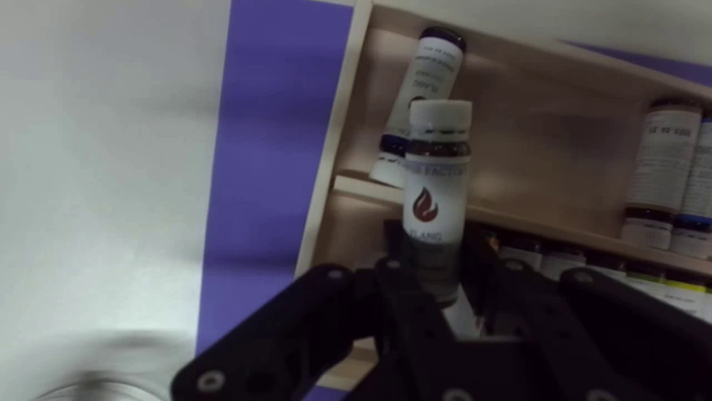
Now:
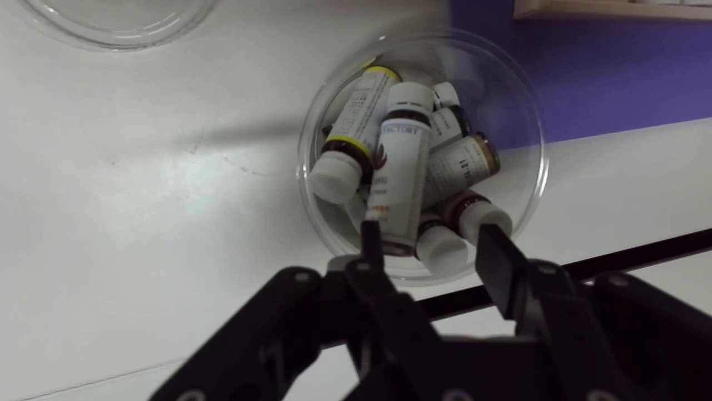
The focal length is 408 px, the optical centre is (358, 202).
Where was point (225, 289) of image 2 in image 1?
out of view
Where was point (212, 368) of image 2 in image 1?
on the gripper
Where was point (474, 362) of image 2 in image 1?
on the gripper
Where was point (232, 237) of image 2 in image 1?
out of view
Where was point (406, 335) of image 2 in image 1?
on the gripper
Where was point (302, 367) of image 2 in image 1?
on the gripper
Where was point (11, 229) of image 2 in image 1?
out of view
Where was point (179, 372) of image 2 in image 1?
on the gripper
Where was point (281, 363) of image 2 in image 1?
on the gripper
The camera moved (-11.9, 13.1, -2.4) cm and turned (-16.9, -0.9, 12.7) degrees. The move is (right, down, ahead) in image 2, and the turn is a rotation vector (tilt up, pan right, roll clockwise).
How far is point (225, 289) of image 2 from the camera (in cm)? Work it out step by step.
Match in image 1: out of view, so can't triangulate
Estimated depth ≈ 26.1 cm
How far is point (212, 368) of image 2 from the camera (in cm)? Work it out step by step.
Match in image 1: it moves with the camera, so can't triangulate
Estimated depth ≈ 8.4 cm
